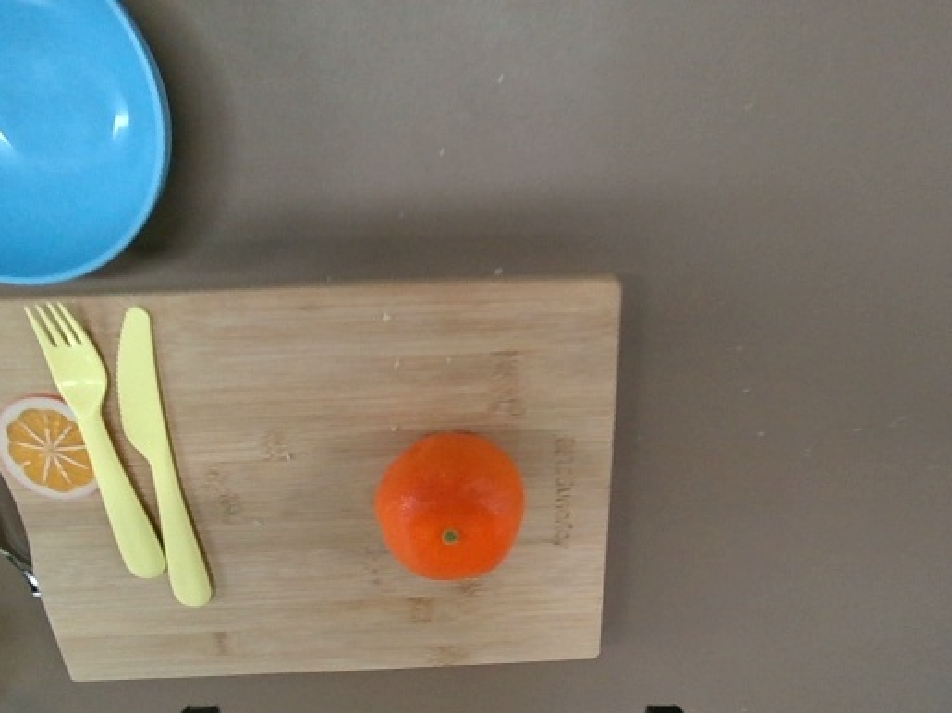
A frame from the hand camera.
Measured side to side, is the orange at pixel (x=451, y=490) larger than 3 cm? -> yes
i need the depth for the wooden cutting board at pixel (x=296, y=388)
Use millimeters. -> ~361 mm
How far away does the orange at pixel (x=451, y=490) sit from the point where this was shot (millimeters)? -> ~329 mm
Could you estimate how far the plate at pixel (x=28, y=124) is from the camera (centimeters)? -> ~30.5 cm
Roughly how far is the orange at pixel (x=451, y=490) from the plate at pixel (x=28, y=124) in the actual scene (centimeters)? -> ~24.2 cm
